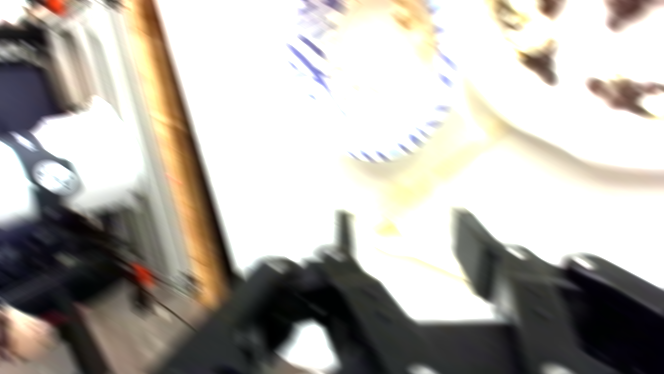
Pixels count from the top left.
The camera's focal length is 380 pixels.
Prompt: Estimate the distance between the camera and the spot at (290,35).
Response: 30.7 cm

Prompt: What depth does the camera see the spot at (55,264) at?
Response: 77.2 cm

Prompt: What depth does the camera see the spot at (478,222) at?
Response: 14.9 cm

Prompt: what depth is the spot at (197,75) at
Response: 46.6 cm

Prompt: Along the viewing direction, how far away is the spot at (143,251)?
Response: 70.8 cm

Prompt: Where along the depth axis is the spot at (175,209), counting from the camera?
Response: 62.7 cm

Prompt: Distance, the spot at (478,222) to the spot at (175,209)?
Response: 57.6 cm

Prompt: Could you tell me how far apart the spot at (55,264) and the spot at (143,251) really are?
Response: 22.3 cm

